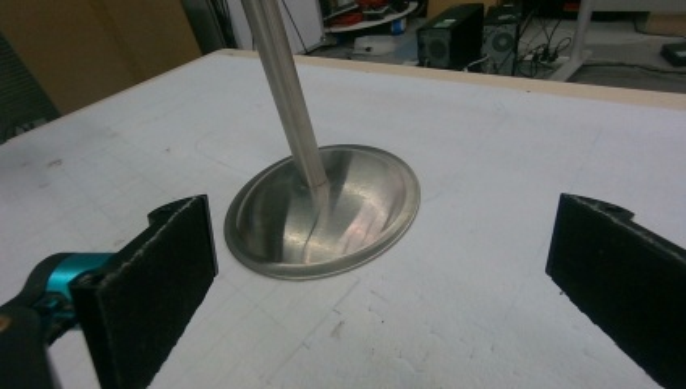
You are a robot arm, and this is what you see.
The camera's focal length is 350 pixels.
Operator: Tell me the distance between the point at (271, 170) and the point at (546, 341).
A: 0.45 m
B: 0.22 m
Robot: B
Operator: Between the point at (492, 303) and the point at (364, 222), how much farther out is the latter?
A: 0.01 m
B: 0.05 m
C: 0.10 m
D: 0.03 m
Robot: B
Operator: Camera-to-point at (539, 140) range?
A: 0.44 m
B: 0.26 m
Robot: B
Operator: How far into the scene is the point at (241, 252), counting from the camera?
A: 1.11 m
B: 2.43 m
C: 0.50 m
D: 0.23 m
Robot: D
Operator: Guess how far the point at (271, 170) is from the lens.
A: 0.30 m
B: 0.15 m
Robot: A
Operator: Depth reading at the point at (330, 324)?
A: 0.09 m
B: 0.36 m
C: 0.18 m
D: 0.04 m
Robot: C
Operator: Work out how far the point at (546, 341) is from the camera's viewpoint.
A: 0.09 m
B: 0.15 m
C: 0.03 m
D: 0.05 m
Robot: B
